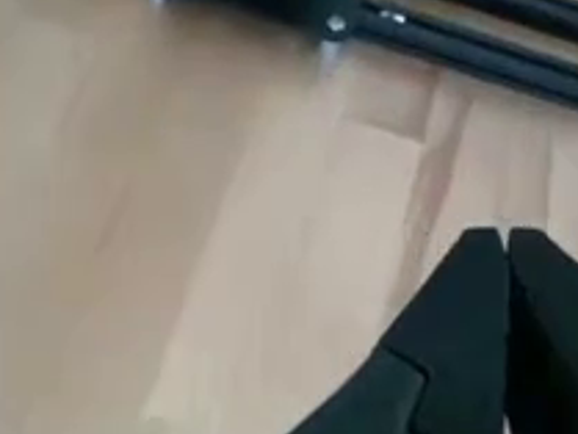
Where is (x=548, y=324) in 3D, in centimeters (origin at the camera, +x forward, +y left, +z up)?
(7.9, -2.4, -1.0)

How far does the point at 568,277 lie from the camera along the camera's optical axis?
8.8cm

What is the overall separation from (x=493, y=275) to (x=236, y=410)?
1.134ft

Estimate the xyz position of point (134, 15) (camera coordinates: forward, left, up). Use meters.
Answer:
(0.523, 0.088, 0.118)

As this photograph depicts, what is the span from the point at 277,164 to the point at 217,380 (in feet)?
0.402

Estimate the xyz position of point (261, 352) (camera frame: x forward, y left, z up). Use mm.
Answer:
(437, 11, -64)

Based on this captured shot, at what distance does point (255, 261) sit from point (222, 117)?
8.8 cm

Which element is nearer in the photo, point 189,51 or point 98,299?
point 98,299

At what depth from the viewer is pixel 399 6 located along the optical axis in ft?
1.749

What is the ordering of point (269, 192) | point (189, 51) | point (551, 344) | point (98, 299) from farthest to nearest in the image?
1. point (189, 51)
2. point (269, 192)
3. point (98, 299)
4. point (551, 344)

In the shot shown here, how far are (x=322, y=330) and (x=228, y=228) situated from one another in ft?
0.235

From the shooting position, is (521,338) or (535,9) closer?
(521,338)

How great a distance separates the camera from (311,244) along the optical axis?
1.535ft

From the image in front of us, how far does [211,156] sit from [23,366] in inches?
5.50

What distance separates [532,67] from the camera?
527 mm

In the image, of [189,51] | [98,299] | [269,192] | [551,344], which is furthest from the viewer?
[189,51]

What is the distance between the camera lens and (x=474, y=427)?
6.2 centimetres

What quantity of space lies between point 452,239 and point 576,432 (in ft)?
1.357

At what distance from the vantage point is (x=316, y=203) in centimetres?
48.0

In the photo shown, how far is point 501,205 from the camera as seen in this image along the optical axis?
0.494 meters

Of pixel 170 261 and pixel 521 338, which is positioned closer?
pixel 521 338

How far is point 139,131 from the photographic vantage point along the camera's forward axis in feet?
1.600

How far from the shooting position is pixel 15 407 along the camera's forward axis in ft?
1.355
